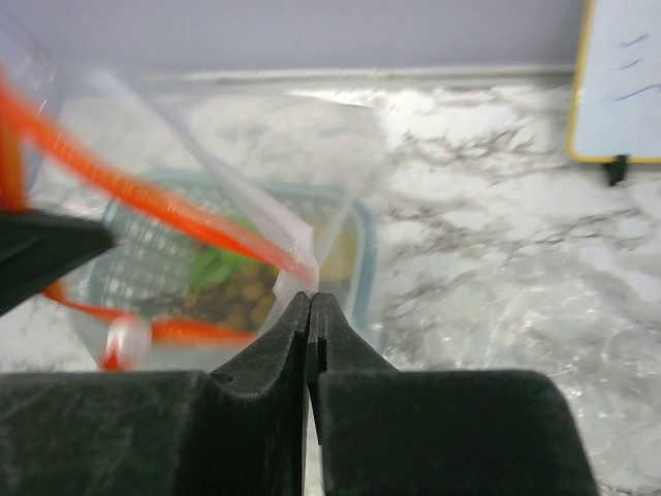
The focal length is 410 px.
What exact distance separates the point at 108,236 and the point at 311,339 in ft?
0.615

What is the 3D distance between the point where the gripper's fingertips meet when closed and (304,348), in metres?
0.053

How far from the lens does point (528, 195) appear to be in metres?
0.520

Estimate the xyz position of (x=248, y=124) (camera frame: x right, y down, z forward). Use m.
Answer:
(-0.135, -0.201, 0.650)

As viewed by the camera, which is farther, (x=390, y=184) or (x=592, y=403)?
(x=390, y=184)

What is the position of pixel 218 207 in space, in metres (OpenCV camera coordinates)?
(-0.132, -0.049, 0.471)

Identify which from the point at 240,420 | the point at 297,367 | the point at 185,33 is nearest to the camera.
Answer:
the point at 240,420

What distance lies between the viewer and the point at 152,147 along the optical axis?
67.7 cm

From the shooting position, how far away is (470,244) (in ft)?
1.696

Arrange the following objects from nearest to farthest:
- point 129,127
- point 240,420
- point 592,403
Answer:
point 240,420 → point 592,403 → point 129,127

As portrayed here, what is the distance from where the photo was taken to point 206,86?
0.699 meters

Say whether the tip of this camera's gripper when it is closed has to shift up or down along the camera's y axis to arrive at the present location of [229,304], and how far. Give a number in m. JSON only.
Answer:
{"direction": "down", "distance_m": 0.048}

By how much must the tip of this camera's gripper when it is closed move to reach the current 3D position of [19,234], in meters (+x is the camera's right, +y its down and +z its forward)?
(-0.156, -0.026, 0.060)

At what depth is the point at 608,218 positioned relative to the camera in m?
0.491

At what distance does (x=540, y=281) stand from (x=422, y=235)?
151mm

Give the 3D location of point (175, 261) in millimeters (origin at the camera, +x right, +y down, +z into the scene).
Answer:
(-204, 16, 525)

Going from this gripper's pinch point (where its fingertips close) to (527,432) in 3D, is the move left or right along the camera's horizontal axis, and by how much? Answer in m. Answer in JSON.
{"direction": "right", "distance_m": 0.022}

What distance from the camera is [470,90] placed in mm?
586

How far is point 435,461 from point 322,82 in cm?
68.0

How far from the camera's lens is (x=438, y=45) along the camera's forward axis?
576mm

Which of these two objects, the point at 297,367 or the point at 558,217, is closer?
the point at 297,367

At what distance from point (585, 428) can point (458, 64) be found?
1.649ft

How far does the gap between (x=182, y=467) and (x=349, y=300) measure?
0.319 metres

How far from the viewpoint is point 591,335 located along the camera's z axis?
0.456 metres

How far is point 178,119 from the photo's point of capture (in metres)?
0.685

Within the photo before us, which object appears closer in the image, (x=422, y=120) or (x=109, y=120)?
(x=422, y=120)

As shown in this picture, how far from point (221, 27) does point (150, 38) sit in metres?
0.134
